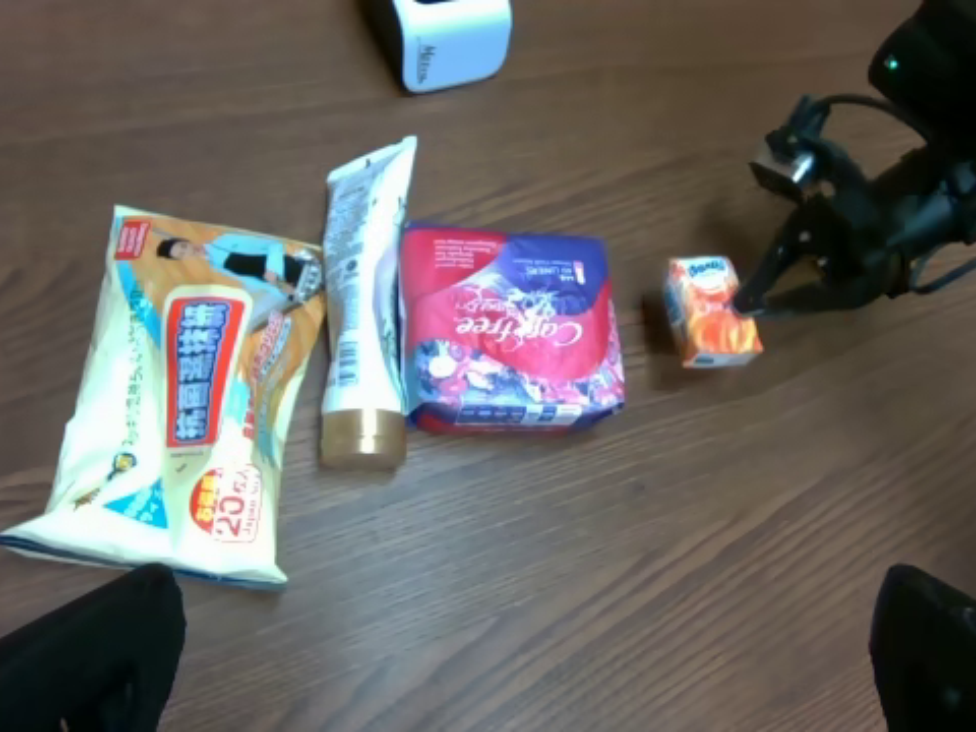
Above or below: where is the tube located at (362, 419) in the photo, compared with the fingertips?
above
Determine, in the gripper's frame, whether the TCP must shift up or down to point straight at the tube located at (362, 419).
down
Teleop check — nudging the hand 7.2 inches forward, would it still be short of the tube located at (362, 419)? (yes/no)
yes
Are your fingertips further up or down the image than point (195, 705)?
up
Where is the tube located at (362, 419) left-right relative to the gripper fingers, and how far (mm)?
83 millimetres to the left
